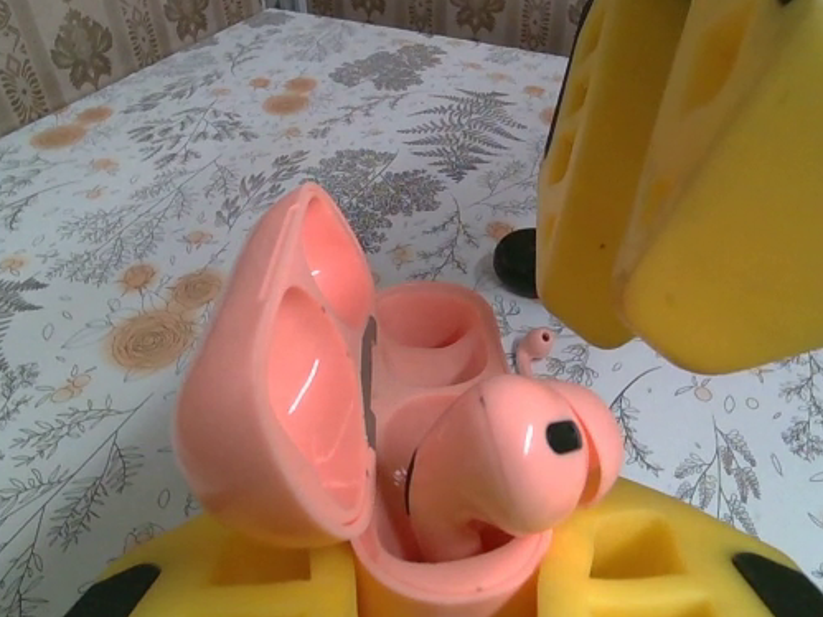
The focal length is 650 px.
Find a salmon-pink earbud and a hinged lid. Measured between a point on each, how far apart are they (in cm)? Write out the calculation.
Salmon-pink earbud: pixel (505, 461), depth ≈ 6.4 cm
Hinged lid: pixel (271, 441), depth ≈ 5.8 cm
Gap across the image ≈ 2.2 cm
Depth gap = 6.4 - 5.8 = 0.6 cm
Total distance = √(gap across the image² + depth gap²) = √(2.2² + 0.6²) = 2.3 cm
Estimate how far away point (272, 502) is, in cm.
6.1
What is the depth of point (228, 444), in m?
0.058
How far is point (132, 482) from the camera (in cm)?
27.0
